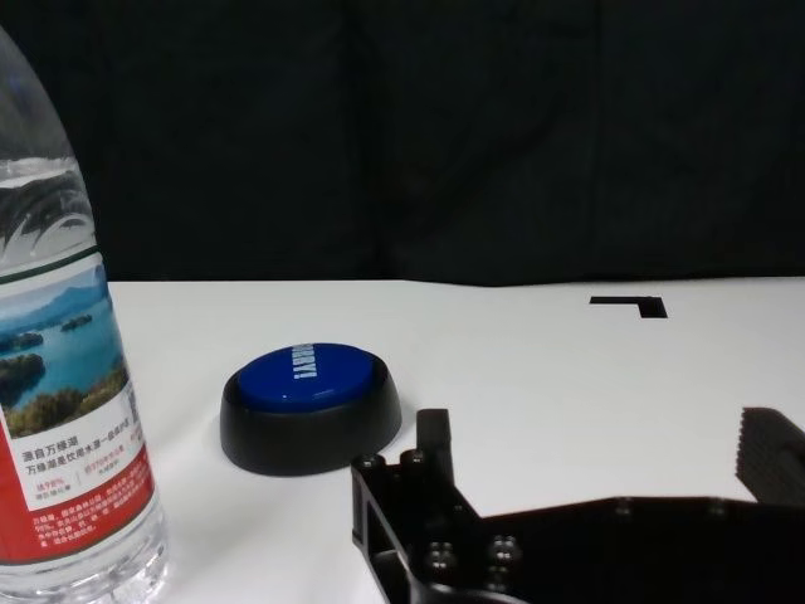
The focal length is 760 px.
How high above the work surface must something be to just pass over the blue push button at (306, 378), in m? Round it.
0.04

